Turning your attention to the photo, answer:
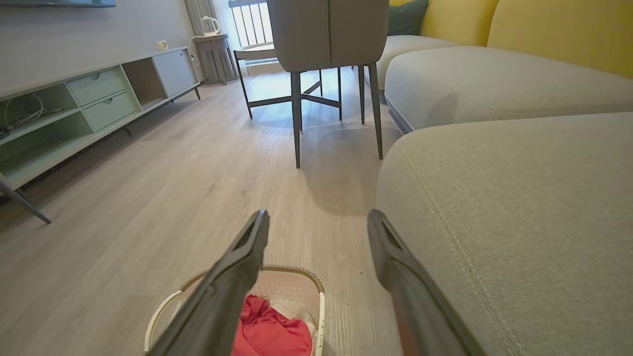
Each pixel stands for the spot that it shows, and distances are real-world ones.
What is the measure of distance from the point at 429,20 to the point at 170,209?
2406mm

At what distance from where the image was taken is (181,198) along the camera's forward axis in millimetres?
1045

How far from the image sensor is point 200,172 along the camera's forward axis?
1.222m

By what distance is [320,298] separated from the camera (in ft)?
1.365

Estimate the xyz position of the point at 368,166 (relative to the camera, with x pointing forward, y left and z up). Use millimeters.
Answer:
(1059, -228, 42)

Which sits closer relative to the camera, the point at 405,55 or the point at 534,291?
the point at 534,291

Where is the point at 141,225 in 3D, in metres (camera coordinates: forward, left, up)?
(0.927, 0.668, -0.189)

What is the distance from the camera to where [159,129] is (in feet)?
6.259

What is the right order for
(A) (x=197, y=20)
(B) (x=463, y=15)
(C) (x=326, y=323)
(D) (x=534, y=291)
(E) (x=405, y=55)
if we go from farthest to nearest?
(A) (x=197, y=20) > (B) (x=463, y=15) > (E) (x=405, y=55) > (C) (x=326, y=323) > (D) (x=534, y=291)

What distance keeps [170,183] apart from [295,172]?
0.618 m

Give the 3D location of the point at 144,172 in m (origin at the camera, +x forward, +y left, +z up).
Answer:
(1.311, 0.927, 0.020)

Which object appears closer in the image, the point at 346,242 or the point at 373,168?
the point at 346,242

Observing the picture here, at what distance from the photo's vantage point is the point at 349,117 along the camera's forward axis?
1.583m

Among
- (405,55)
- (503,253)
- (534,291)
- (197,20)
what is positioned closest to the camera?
(534,291)

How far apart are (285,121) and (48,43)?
5.083ft

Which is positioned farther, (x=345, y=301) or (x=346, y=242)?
(x=346, y=242)

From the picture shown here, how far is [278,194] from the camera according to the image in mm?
972

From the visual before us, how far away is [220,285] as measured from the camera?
73 mm

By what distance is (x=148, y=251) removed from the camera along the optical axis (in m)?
0.799

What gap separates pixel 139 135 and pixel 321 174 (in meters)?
1.638

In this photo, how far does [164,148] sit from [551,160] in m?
1.795

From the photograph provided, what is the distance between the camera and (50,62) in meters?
1.441

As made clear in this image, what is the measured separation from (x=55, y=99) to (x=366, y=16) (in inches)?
68.42
